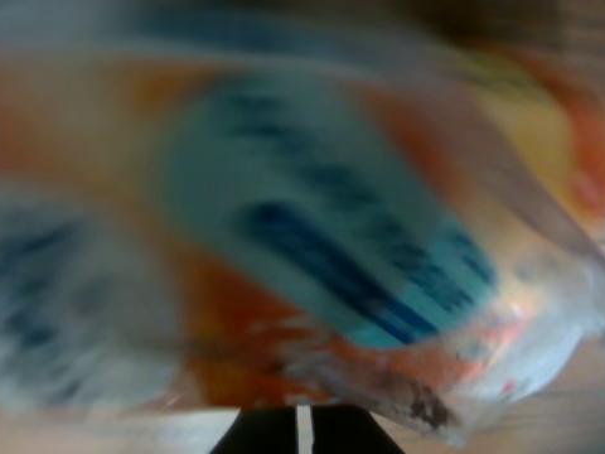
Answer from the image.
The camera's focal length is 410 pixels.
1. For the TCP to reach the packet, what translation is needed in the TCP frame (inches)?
0.4 inches to the left, 1.6 inches up, 0.1 inches forward
